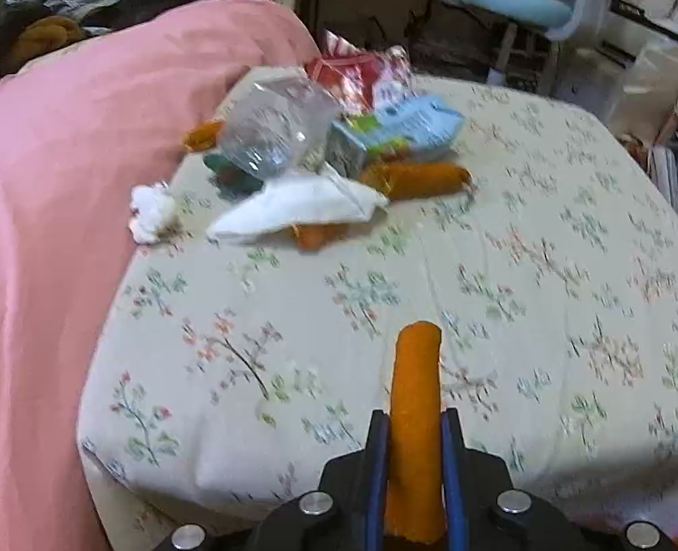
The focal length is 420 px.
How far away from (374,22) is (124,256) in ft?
5.303

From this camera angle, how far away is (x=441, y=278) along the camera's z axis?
258 mm

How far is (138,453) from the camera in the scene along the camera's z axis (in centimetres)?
17.0

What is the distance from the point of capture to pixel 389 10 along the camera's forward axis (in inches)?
58.12

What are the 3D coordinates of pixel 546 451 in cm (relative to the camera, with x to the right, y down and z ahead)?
(10.2, 8.7, 17.5)

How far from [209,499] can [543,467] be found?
16.7cm

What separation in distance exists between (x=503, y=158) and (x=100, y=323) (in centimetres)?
37.2

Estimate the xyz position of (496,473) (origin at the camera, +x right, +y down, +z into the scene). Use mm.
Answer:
(33, 43, 79)

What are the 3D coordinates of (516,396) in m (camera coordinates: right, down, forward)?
(0.092, 0.063, 0.197)

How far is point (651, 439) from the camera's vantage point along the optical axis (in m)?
0.175

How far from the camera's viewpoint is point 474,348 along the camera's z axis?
0.720 feet

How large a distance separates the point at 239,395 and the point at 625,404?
0.214 metres

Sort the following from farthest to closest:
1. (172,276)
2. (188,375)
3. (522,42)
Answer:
(522,42)
(172,276)
(188,375)

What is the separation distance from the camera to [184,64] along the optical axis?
432 millimetres

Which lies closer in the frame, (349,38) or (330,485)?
(330,485)

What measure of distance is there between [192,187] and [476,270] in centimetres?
22.5

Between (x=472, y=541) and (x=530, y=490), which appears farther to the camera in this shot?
(x=530, y=490)

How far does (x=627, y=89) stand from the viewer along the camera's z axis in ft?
2.564

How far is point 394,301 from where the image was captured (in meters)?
0.243

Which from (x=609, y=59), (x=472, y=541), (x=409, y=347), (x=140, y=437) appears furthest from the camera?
(x=609, y=59)

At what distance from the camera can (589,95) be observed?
0.982 m

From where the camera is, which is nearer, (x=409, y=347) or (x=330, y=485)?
(x=330, y=485)

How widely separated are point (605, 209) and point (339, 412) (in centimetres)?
31.9
